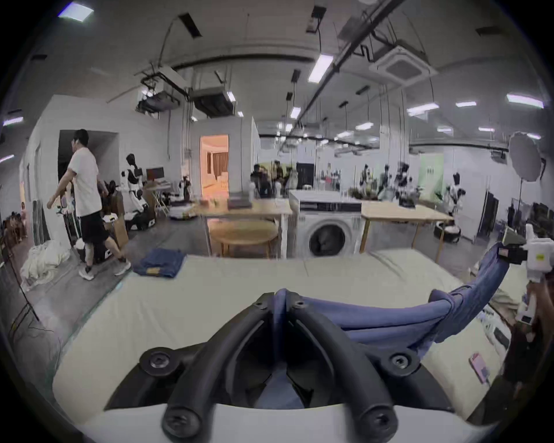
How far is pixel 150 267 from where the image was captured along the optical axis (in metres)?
0.69

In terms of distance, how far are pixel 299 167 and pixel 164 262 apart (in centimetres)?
746.5

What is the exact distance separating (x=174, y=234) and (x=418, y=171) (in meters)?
7.12

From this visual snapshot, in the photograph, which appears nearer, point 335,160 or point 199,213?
point 199,213

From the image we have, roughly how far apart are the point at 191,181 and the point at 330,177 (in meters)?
6.07

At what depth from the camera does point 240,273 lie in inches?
31.78

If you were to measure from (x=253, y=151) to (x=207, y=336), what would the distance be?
6.58 m

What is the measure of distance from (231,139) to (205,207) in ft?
16.29

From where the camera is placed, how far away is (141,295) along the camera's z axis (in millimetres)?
525

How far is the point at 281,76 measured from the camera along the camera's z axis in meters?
5.10

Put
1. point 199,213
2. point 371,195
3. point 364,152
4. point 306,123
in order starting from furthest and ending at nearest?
point 306,123
point 364,152
point 371,195
point 199,213

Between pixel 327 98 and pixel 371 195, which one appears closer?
pixel 371 195

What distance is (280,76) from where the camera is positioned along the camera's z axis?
5.12 m

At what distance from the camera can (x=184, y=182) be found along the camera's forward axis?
308.8cm

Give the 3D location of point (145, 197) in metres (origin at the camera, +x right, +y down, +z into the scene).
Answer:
(-3.339, -0.611, 3.322)

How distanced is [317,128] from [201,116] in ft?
18.58

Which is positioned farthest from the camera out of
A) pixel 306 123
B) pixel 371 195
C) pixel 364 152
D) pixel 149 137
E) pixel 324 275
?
pixel 306 123

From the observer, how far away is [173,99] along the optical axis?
142.88 inches

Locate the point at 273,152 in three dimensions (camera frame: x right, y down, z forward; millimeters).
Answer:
(-158, -3314, 7440)

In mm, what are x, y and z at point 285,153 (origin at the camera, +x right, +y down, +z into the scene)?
(406, -3244, 7417)

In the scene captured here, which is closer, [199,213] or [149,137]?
[199,213]

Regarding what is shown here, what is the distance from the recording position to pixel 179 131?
14.688 ft

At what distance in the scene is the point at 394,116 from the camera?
456.8cm
